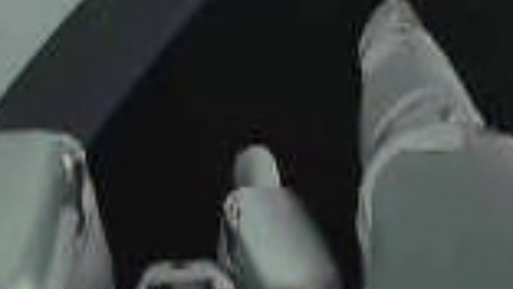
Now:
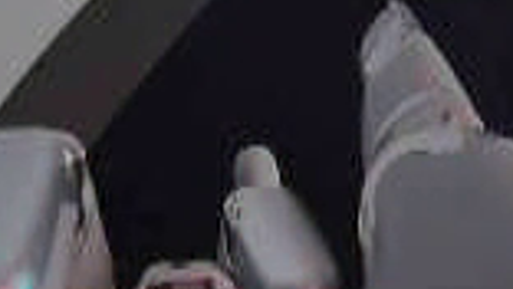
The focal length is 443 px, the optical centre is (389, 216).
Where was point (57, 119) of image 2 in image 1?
[56, 119]
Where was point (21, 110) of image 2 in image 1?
[19, 105]
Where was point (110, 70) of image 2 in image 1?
[108, 66]
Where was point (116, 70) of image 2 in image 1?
[115, 66]
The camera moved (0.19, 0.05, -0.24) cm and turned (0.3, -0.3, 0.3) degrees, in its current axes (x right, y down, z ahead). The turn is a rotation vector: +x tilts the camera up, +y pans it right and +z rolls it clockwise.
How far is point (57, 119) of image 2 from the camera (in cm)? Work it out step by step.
Same point in image 1: (56, 119)
Lens distortion: too large to triangulate
Estimated depth ≈ 23.0 cm
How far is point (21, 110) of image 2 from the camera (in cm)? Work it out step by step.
Same point in image 1: (19, 105)
Lens distortion: too large to triangulate
Estimated depth ≈ 18.9 cm
